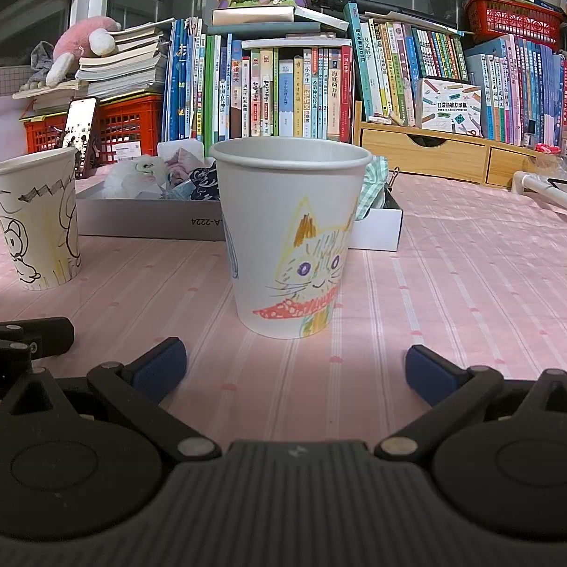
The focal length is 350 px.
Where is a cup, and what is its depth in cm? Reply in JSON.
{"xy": [288, 194], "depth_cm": 13.0}
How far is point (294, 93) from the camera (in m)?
0.598
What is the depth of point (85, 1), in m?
0.631
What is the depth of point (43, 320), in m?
0.132
